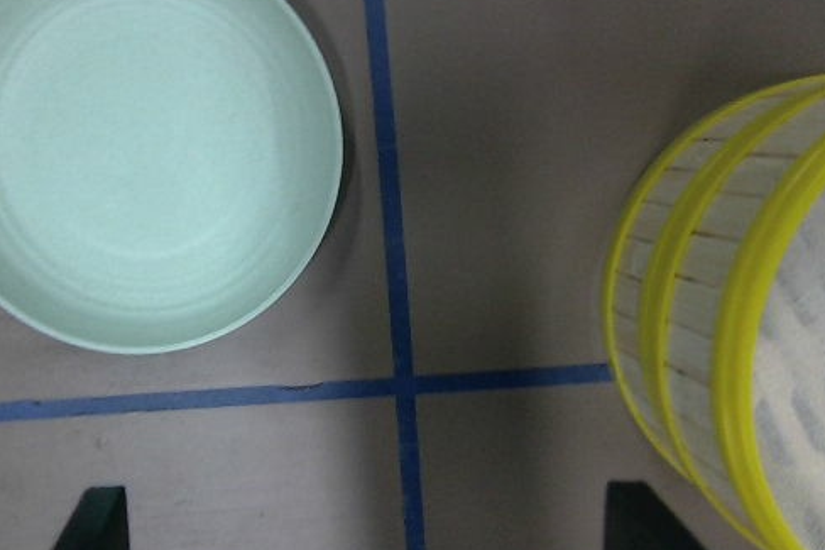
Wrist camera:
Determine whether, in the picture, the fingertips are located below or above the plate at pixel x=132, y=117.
below

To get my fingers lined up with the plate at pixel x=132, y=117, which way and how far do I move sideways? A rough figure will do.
left 0.10 metres

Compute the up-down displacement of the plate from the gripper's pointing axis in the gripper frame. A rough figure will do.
up 0.08 metres

